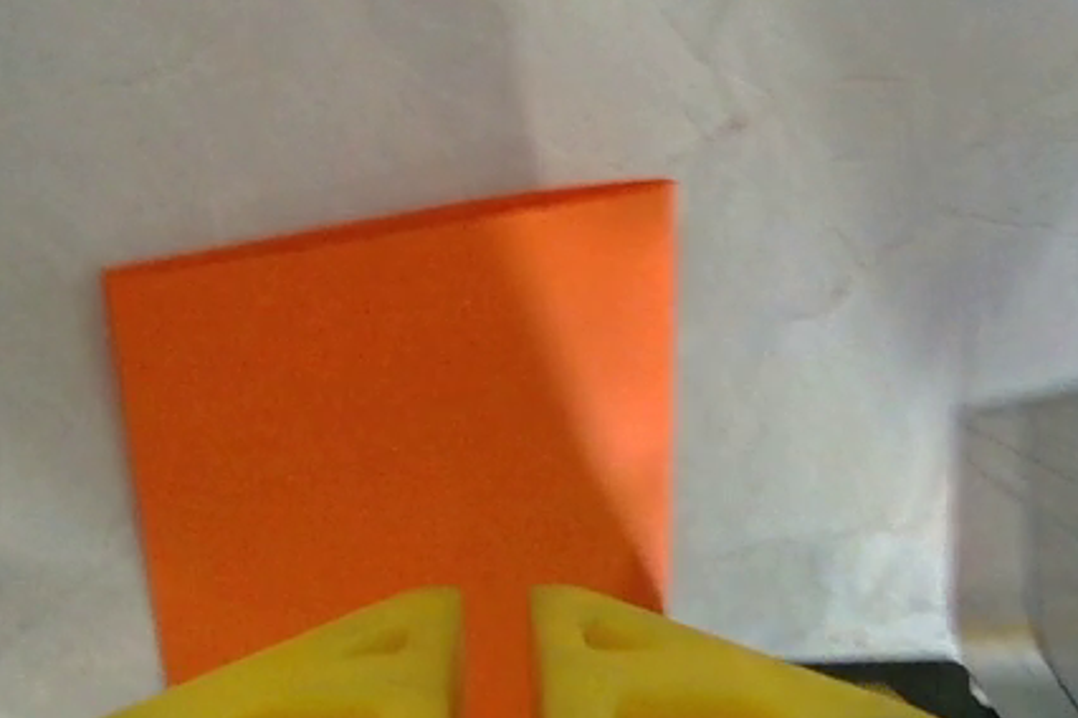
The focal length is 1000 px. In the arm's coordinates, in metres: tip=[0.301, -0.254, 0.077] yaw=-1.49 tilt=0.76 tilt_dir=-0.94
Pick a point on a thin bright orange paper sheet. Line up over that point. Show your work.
Thin bright orange paper sheet: pixel (385, 405)
Going straight down, the gripper lands at: (228, 492)
Gap right in the picture ≈ 0.026 m
Gap up in the picture ≈ 0.008 m
Picture right, in the arm's axes = (cos(yaw), sin(yaw)) = (cos(-1.49), sin(-1.49)) = (0.081, -0.997)
Picture up, in the arm's axes = (-sin(yaw), cos(yaw)) = (0.997, 0.081)
Move = gap right × picture right + gap up × picture up = 0.026 × (0.081, -0.997) + 0.008 × (0.997, 0.081) = (0.010, -0.025) m
Target = tip + move = (0.301, -0.254) + (0.010, -0.025) = (0.311, -0.279) m
Length of the move = √(0.010² + (-0.025)²) = 0.027 m
Lined up already (within 0.02 m)? 0.027 ≥ 0.02, so no
